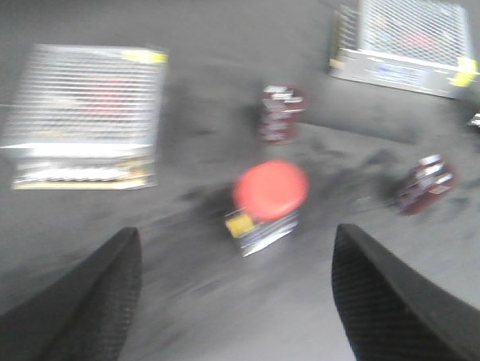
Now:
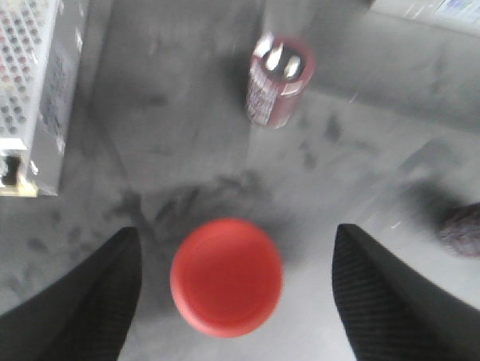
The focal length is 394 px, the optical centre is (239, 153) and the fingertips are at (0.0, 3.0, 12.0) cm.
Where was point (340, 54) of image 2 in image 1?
[315, 102]
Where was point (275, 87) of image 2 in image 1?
[284, 108]
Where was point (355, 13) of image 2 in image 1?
[320, 78]
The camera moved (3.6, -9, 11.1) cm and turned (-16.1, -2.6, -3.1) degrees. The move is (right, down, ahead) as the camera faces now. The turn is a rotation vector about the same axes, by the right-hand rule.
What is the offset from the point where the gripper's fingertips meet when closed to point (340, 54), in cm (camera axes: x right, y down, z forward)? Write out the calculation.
Same point in image 1: (315, 102)
Lens distortion: small
With the camera's turn undone = (315, 102) rotated by (16.1, 2.6, 3.1) degrees = (347, -14)
Shift in y = -14 − 54 = -68 px
Pixels from centre = -14 − 153 = -167 px
Depth = (focal length × move down − pixels from centre × move ahead) / shift = (394 × (-9) − (-167) × 11.1) / (-68) = (-3546 − (-1853.7)) / (-68) = -1692.3 / (-68) = 24.9 cm
Right of the camera = (x − centre x) × depth / focal length = (340 − 239) × 24.9 / 394 = 6.4 cm
Down from the camera = (y − centre y) × depth / focal length = (54 − 153) × 24.9 / 394 = -6.3 cm
Offset = (right, down, depth) − fingertips = (6.4, -6.3, 24.9) − (0.0, 3.0, 12.0) = (6.4, -9.3, 12.9) cm
Between the fingers? no
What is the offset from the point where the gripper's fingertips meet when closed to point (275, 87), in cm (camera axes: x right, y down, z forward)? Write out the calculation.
Same point in image 1: (284, 108)
Lens distortion: small
With the camera's turn undone = (284, 108) rotated by (16.1, 2.6, 3.1) degrees = (312, -8)
Shift in y = -8 − 87 = -95 px
Pixels from centre = -8 − 153 = -161 px
Depth = (focal length × move down − pixels from centre × move ahead) / shift = (394 × (-9) − (-161) × 11.1) / (-95) = (-3546 − (-1787.1)) / (-95) = -1758.9 / (-95) = 18.5 cm
Right of the camera = (x − centre x) × depth / focal length = (275 − 239) × 18.5 / 394 = 1.7 cm
Down from the camera = (y − centre y) × depth / focal length = (87 − 153) × 18.5 / 394 = -3.1 cm
Offset = (right, down, depth) − fingertips = (1.7, -3.1, 18.5) − (0.0, 3.0, 12.0) = (1.7, -6.1, 6.5) cm
Between the fingers? no
